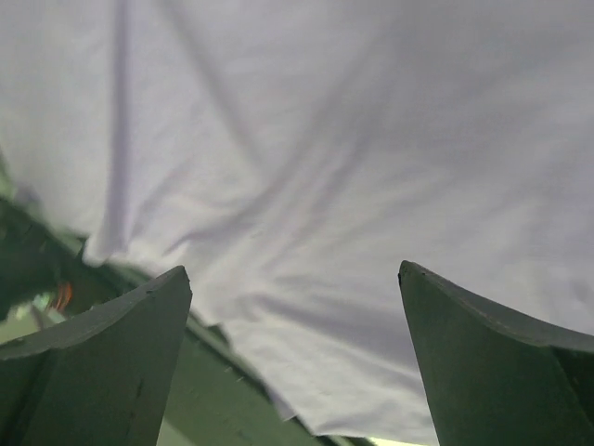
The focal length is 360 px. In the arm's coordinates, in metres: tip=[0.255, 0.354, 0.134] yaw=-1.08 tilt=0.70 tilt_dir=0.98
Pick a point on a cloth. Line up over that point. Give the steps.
Cloth: at (353, 139)
Where the gripper would land: (358, 207)
Offset right in the image ≈ -0.005 m
Offset up in the image ≈ 0.048 m
Image right, in the arm's axes = (cos(yaw), sin(yaw)) = (cos(-1.08), sin(-1.08)) = (0.471, -0.882)
Image up, in the arm's axes = (-sin(yaw), cos(yaw)) = (0.882, 0.471)
Move = offset right × image right + offset up × image up = -0.005 × (0.471, -0.882) + 0.048 × (0.882, 0.471) = (0.040, 0.027) m
Goal = tip + move = (0.255, 0.354) + (0.040, 0.027) = (0.295, 0.381) m
Length of the move = √(0.040² + 0.027²) = 0.048 m
Lined up to begin with (within 0.02 m)? 0.048 ≥ 0.02, so no
